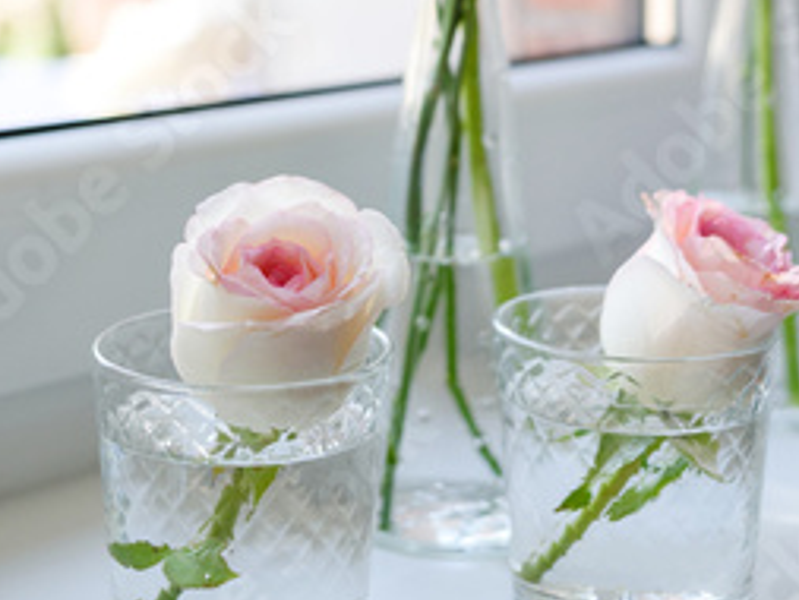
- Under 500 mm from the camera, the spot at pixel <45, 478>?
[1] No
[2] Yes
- [1] No
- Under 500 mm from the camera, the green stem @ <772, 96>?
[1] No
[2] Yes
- [1] No
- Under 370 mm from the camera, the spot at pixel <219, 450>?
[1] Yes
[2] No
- [2] No
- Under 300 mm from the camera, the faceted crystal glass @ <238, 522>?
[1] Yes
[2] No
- [2] No
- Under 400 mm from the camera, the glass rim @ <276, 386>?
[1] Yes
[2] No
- [2] No
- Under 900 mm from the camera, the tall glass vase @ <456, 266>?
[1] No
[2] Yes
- [2] Yes
